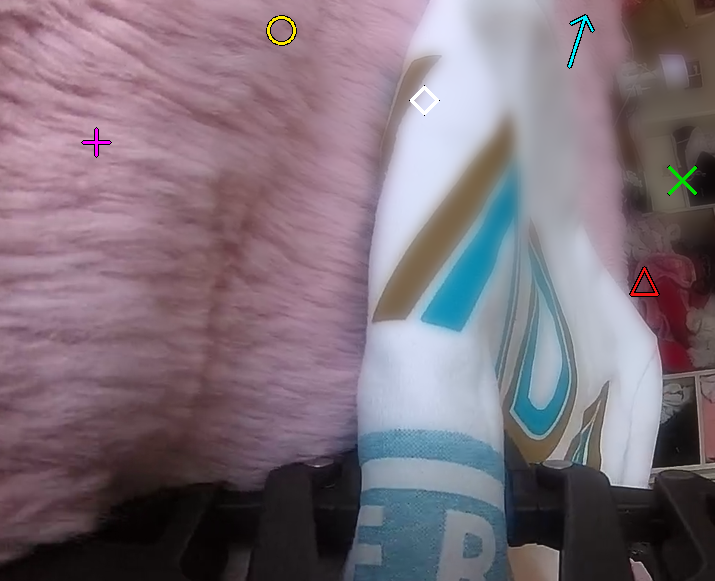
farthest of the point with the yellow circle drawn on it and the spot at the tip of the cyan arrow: the spot at the tip of the cyan arrow
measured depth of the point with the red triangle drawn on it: 83.1 inches
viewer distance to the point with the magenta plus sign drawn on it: 2.8 inches
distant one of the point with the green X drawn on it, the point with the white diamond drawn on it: the point with the green X drawn on it
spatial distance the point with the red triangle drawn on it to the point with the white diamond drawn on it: 90.8 inches
